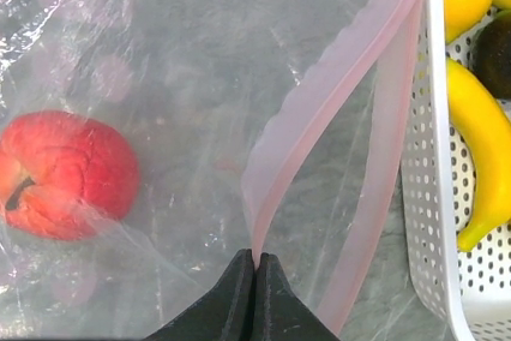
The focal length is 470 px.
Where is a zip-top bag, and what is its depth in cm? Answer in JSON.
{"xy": [137, 23], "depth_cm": 30.7}
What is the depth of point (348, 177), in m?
0.36
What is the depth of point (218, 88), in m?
0.32
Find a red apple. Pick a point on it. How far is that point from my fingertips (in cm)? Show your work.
Where the fingertips would meet: at (260, 263), depth: about 14.9 cm
Red apple: at (62, 174), depth: about 24.6 cm
Forward = object depth - fingertip depth = 24.6 - 14.9 = 9.7 cm
Right of the fingertips: about -10.8 cm
Down from the fingertips: about -3.5 cm
Total distance = sqrt(forward^2 + right^2 + down^2) = sqrt(9.7^2 + (-10.8)^2 + (-3.5)^2) = 14.9 cm
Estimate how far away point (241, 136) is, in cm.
32.9
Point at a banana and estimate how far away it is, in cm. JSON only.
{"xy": [491, 156], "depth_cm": 35.1}
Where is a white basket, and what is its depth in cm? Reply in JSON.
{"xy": [497, 330], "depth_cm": 36.6}
